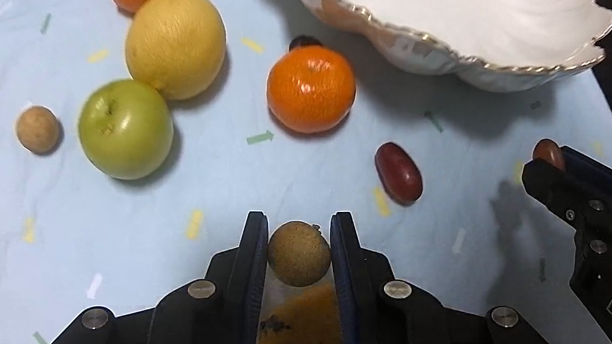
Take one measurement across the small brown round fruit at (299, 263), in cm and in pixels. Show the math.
Actual size ~ 2.4 cm
Endpoints: (299, 220), (299, 288)
Size in the image = 288 - 220 = 68 px
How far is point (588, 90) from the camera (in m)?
0.226
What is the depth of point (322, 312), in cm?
12.9
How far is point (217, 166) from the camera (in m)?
0.182
